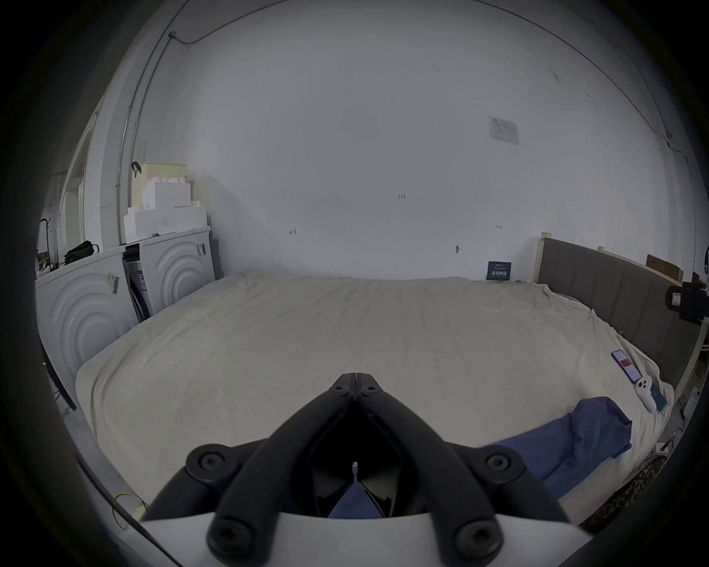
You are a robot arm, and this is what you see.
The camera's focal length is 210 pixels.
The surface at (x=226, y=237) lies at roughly 129.0 cm from the camera.
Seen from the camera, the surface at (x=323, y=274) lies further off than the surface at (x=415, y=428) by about 120.9 cm.
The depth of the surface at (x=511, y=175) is 92.3 cm.
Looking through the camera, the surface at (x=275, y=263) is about 129.3 cm away.
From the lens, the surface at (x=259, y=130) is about 102.9 cm away.
